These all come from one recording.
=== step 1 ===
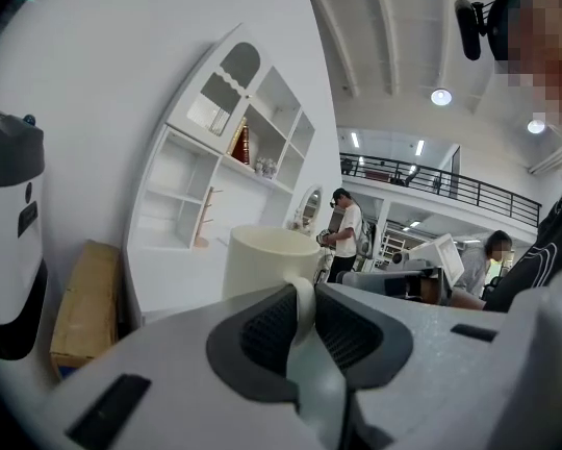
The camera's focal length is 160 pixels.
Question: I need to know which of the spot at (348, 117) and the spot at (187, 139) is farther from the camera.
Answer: The spot at (348, 117)

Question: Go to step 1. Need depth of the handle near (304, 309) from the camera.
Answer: 0.10 metres

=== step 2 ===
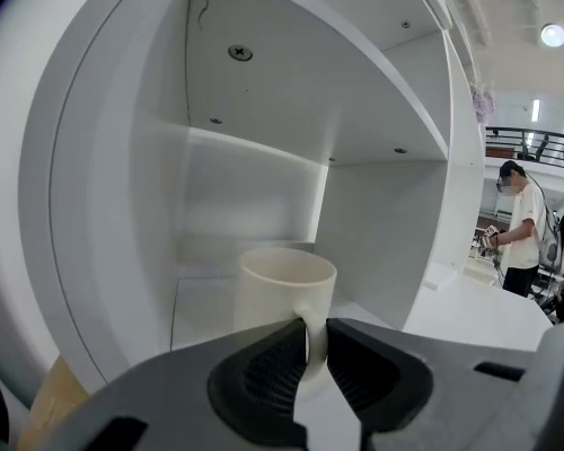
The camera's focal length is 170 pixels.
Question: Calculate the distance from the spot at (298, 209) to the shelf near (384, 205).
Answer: 0.17 metres

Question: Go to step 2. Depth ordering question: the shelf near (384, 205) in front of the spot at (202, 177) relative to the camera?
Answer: Yes

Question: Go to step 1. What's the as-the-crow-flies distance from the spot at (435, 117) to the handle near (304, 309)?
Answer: 6.37 metres

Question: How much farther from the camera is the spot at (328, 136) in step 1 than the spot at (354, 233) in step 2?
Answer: 1.65 metres

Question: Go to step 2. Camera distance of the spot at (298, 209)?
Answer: 0.35 metres

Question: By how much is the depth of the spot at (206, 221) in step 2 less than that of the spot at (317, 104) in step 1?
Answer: 1.23 metres

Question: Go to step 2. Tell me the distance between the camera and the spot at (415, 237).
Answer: 0.17 metres

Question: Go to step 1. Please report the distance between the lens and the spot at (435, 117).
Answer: 2.79 metres

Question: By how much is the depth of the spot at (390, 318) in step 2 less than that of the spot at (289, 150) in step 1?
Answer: 0.96 metres

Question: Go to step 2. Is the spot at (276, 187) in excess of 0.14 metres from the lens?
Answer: Yes

